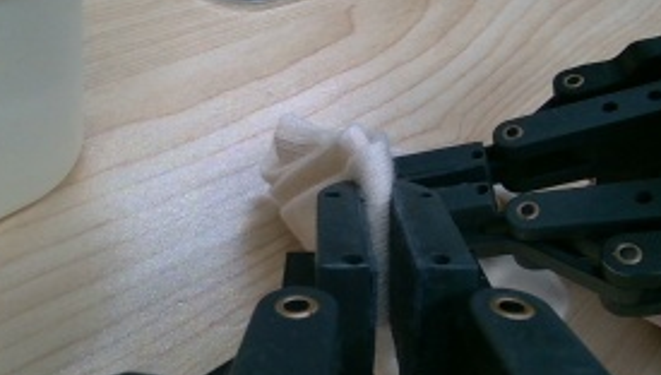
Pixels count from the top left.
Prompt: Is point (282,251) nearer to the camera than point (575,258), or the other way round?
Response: point (575,258)

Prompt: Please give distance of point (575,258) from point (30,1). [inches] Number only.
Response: 4.5

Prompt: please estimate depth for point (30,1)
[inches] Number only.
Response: 3.3

